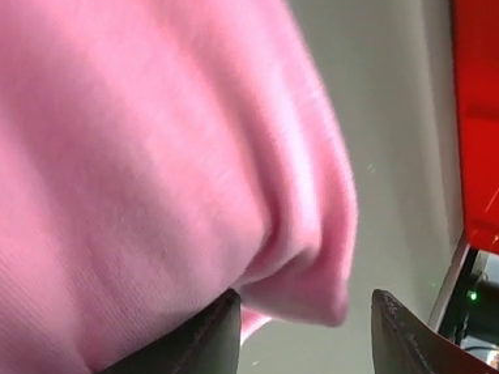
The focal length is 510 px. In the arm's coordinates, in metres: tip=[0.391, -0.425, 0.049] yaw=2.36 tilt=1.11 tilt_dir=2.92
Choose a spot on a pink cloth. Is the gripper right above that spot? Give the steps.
Pink cloth: pixel (72, 118)
Where the gripper would land: (302, 301)
Offset right in the image ≈ -0.056 m
Offset up in the image ≈ 0.059 m
Image right, in the arm's axes = (cos(yaw), sin(yaw)) = (cos(2.36), sin(2.36)) = (-0.710, 0.704)
Image up, in the arm's axes = (-sin(yaw), cos(yaw)) = (-0.704, -0.710)
Move = offset right · image right + offset up · image up = -0.056 · (-0.710, 0.704) + 0.059 · (-0.704, -0.710) = (-0.002, -0.081) m
Goal = tip + move = (0.391, -0.425) + (-0.002, -0.081) = (0.389, -0.506) m
Length of the move = √((-0.002)² + (-0.081)²) = 0.081 m
Lined up (within 0.02 m)? 0.081 ≥ 0.02, so no
